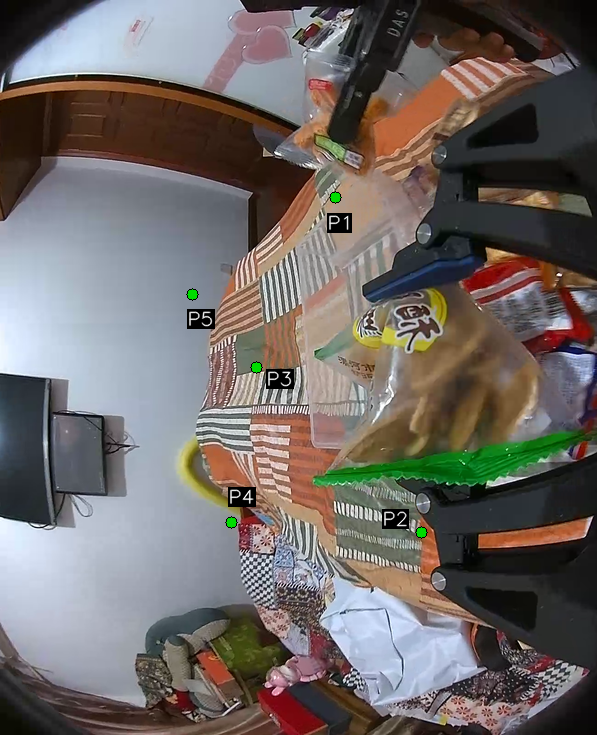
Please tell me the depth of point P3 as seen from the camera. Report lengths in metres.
0.64 m.
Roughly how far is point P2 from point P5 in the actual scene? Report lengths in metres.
1.72 m.
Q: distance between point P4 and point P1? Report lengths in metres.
1.58 m.
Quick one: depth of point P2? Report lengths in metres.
0.24 m.
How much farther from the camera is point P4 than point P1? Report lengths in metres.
1.01 m.
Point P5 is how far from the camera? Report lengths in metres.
1.64 m.
